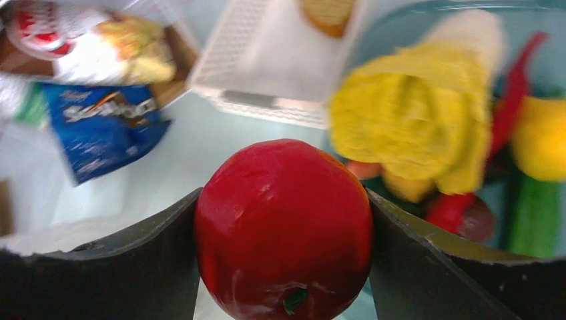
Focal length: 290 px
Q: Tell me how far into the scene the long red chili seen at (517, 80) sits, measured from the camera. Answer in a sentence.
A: In this image, the depth of the long red chili seen at (517, 80) is roughly 26.9 centimeters.
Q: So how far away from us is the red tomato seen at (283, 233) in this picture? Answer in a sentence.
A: In camera coordinates, the red tomato seen at (283, 233) has a depth of 9.0 centimeters.
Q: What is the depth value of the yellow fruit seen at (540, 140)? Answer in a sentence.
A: The yellow fruit seen at (540, 140) appears at a camera distance of 23.7 centimeters.
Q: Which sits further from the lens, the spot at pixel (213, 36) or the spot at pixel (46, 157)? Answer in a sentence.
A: When the spot at pixel (46, 157) and the spot at pixel (213, 36) are compared by camera distance, the farther is the spot at pixel (46, 157).
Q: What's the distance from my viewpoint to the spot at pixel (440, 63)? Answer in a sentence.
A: The distance from the camera to the spot at pixel (440, 63) is 21.1 centimeters.
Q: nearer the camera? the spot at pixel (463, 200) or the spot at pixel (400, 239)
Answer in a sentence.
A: Of the spot at pixel (463, 200) and the spot at pixel (400, 239), the lower depth value goes to the spot at pixel (400, 239).
